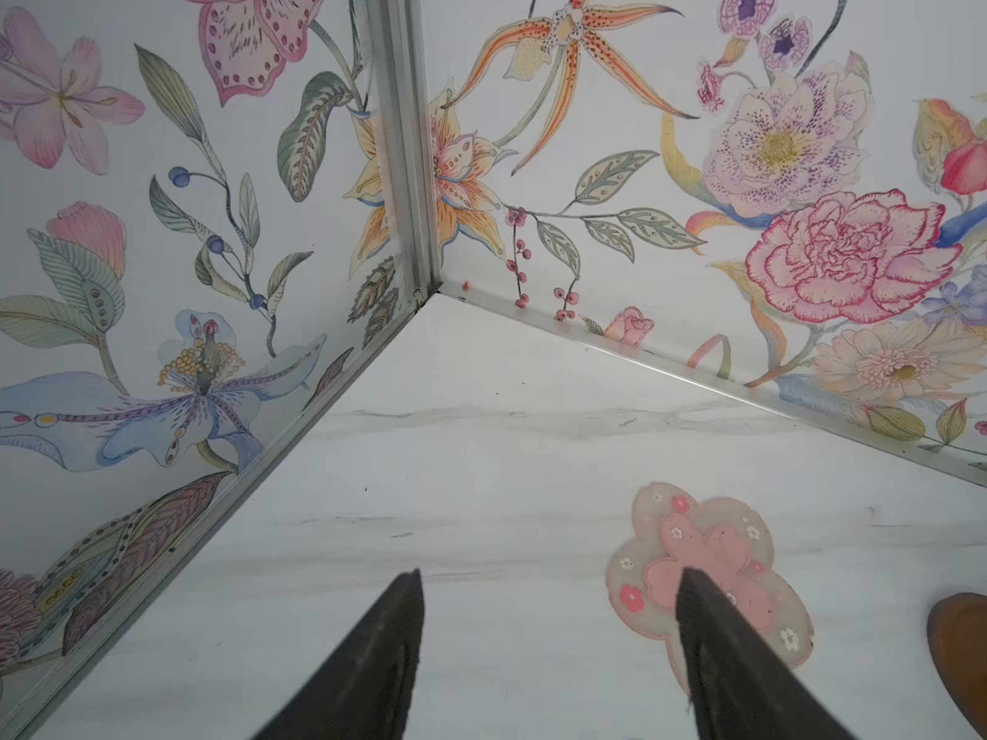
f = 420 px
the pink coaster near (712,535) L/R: Right.
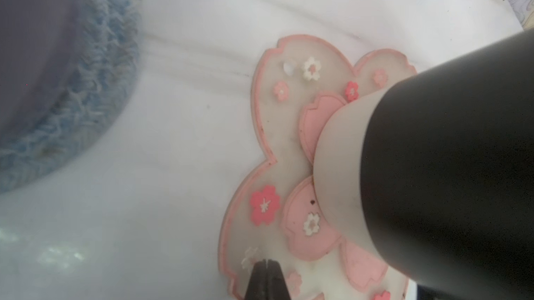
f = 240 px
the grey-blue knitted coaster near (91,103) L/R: Left.
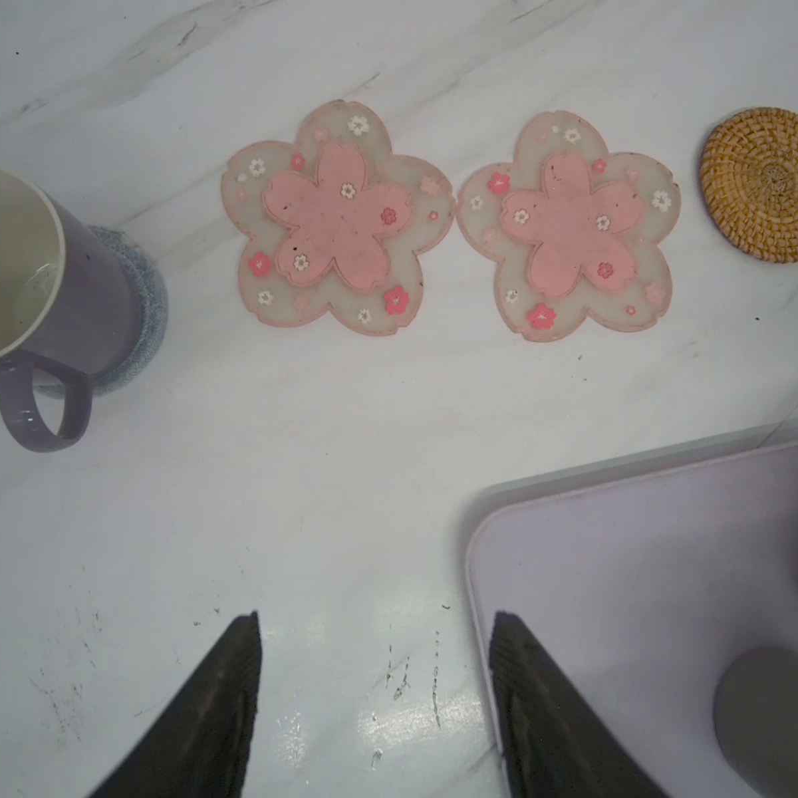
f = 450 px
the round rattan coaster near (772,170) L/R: Right.
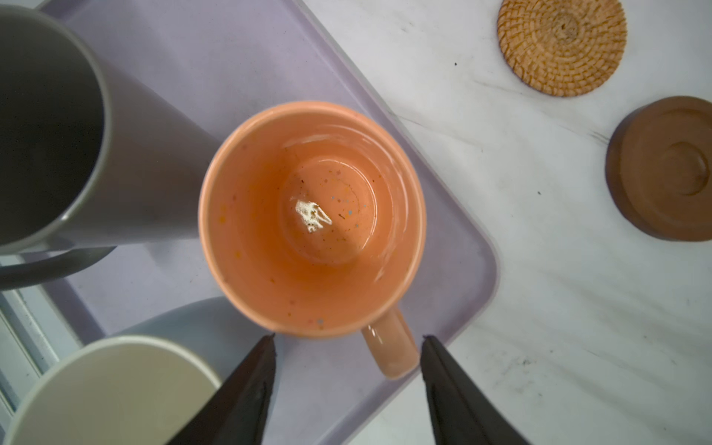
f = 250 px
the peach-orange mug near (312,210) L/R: Left.
